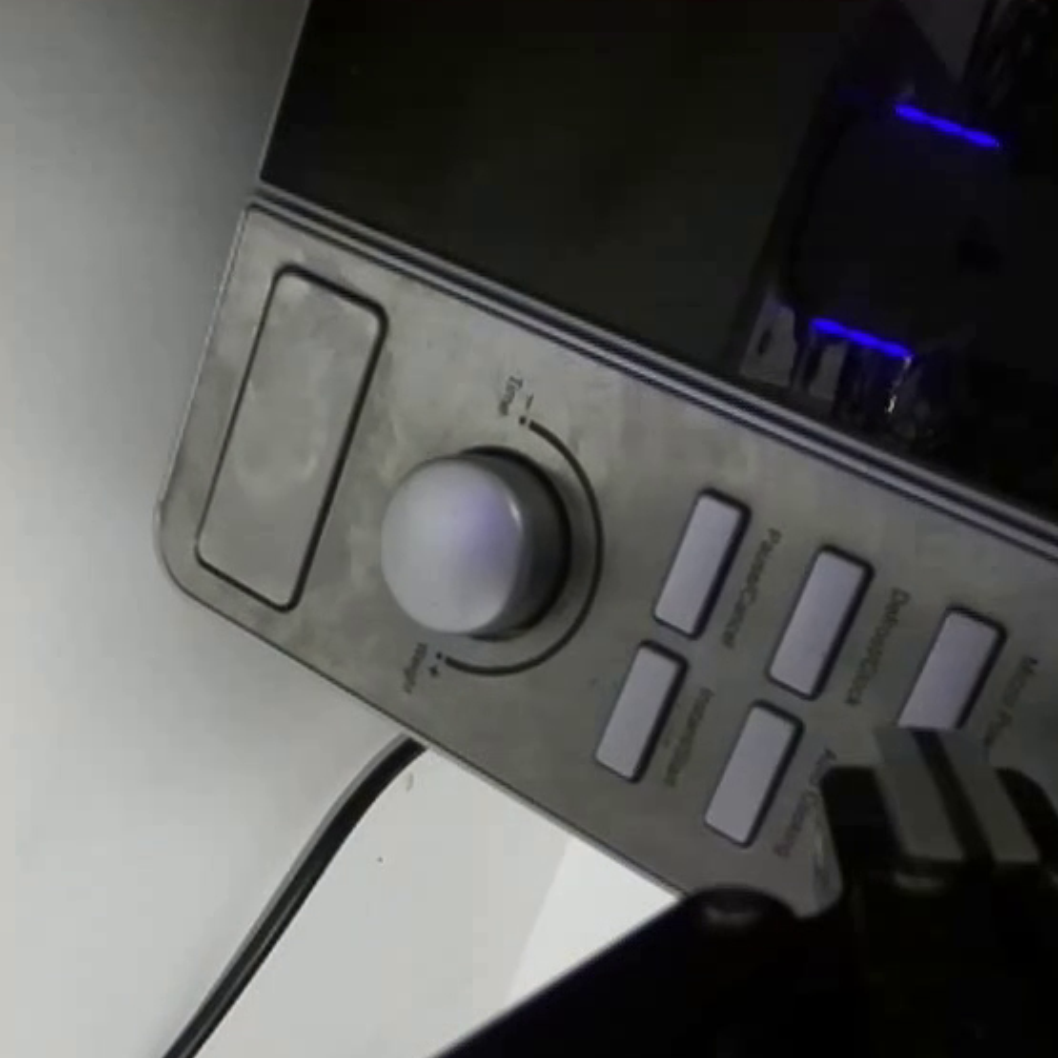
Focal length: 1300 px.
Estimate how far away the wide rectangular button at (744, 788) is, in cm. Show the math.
Physical size: about 2.2 cm
Opposite edges: (724, 835), (779, 713)
Apparent size = sqrt((779 - 724)^2 + (835 - 713)^2) = 134 px
Depth = focal length * physical size / apparent size = 1300 * 2.2 / 134 = 21.3 cm
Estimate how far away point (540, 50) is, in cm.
21.1
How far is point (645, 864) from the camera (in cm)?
21.6
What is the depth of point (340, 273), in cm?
23.2
